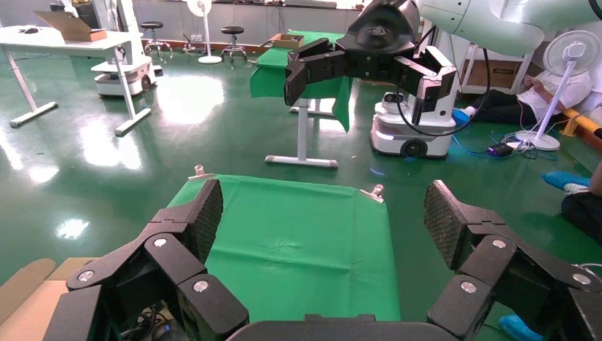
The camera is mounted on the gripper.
Question: From where this photo was taken, how far away is the spot at x=21, y=30 (m)? Leave out the unit.
Answer: 2.65

Question: From where this photo was taken, how far away is the spot at x=9, y=242 (m)? Leave out the unit.
Answer: 1.66

Question: From where this photo was taken, how far away is the spot at x=275, y=147 (m)? Leave out the unit.
Answer: 2.58

Question: From where this photo was taken, how far away is the spot at x=186, y=11 (m)? Leave out the unit.
Answer: 5.12

Question: From where this photo was taken, how far away is the spot at x=385, y=290 (m)? Leave out the unit.
Answer: 0.65

Question: From where this photo was taken, how far away is the spot at x=189, y=33 (m)? Leave out the unit.
Answer: 5.32

Question: is the camera less than 13 m away from the spot at x=157, y=27
Answer: yes

Question: Report the point-to-point distance between the spot at x=385, y=290 and the spot at x=9, y=242. Answer in m. Leave out the unit.
Answer: 1.97

